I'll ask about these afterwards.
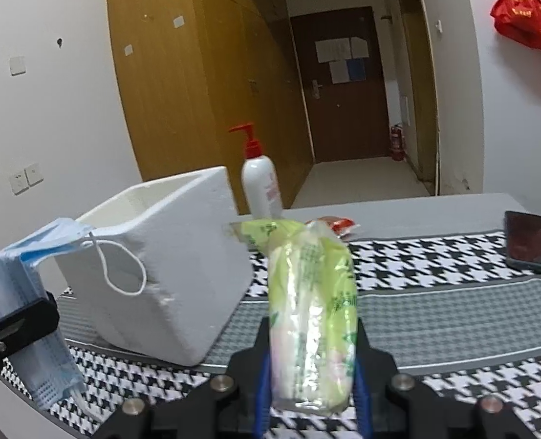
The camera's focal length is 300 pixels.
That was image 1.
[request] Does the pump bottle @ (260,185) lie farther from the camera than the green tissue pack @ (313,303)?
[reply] yes
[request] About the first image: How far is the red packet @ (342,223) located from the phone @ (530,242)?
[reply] It's about 29.2 cm.
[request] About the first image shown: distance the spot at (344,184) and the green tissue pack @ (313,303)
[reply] About 303.0 cm, straight-line.
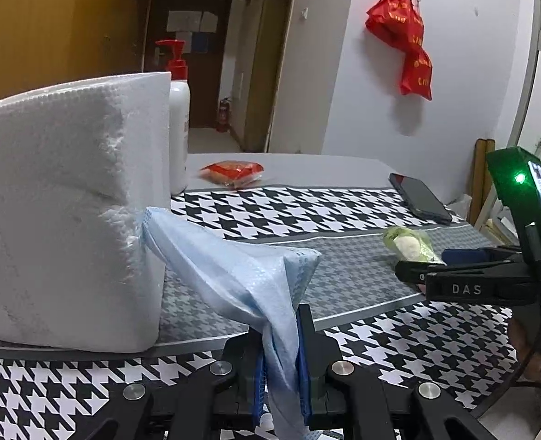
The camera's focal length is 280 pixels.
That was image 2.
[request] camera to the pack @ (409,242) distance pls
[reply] It's about 26.5 cm away.
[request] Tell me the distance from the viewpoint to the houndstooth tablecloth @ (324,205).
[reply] I'd estimate 38.0 cm.
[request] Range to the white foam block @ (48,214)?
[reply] That's 9.9 cm.
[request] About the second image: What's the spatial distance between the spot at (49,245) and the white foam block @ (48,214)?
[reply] Somewhere around 1.7 cm.
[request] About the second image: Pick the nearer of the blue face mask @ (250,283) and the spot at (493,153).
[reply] Looks like the blue face mask @ (250,283).
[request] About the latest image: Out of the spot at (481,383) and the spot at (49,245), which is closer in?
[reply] The nearer one is the spot at (49,245).
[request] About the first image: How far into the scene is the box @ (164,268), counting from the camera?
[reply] The camera is 25.2 cm from the box @ (164,268).
